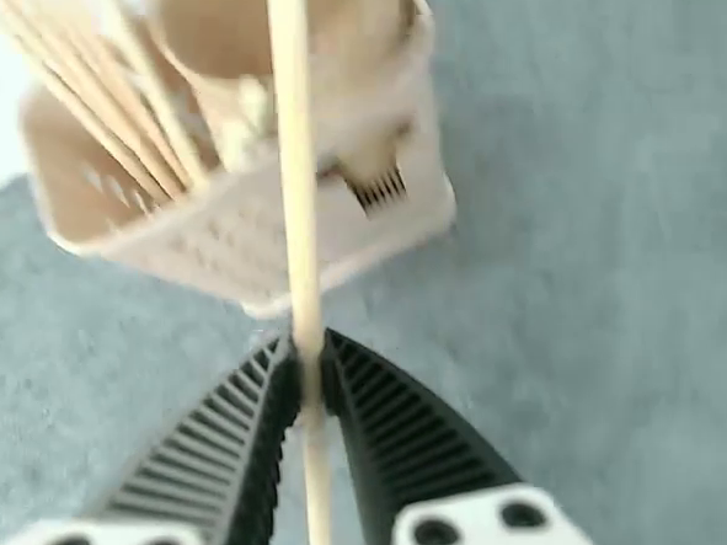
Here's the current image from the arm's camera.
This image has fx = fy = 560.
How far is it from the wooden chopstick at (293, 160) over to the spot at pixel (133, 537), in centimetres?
6.6 centimeters
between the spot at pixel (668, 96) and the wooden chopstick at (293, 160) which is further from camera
the spot at pixel (668, 96)
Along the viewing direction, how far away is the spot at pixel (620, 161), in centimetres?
27.7 centimeters
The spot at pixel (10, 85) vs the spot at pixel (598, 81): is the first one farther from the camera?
yes
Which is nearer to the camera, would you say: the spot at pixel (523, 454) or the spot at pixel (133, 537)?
the spot at pixel (133, 537)
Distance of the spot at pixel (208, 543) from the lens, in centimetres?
7.6 centimeters
